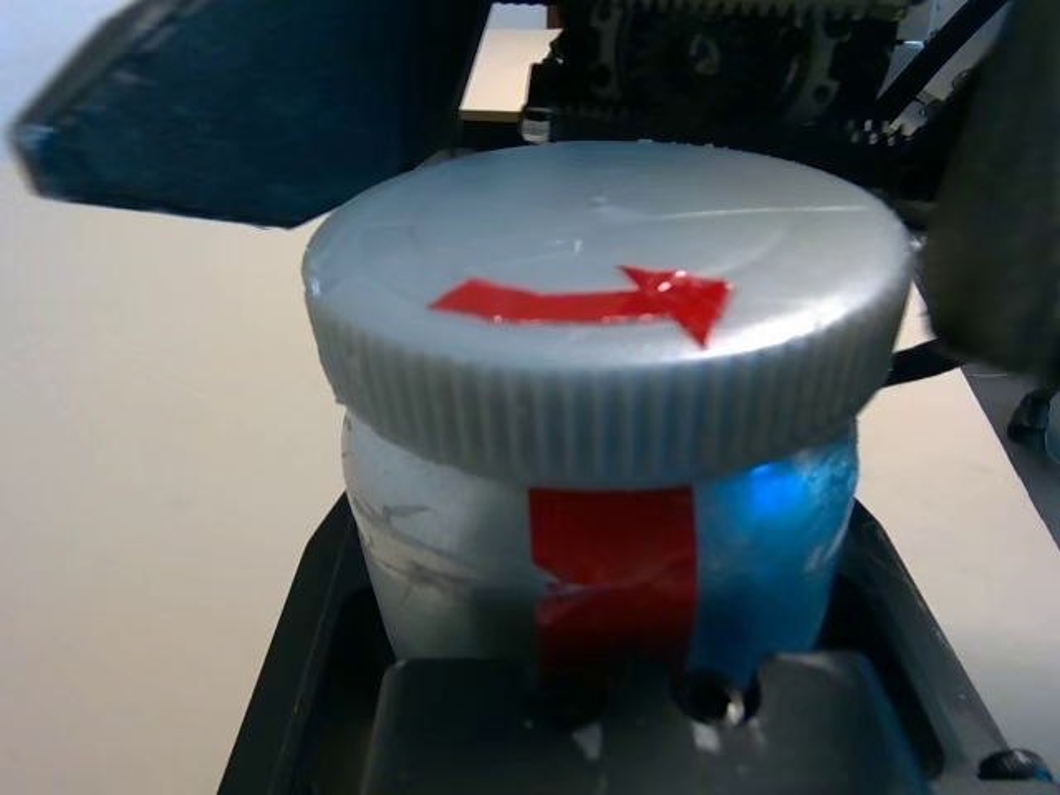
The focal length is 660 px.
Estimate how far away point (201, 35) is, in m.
0.079
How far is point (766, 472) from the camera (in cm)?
6.4
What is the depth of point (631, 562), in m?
0.064
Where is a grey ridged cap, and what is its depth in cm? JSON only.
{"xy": [550, 404], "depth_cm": 5.6}
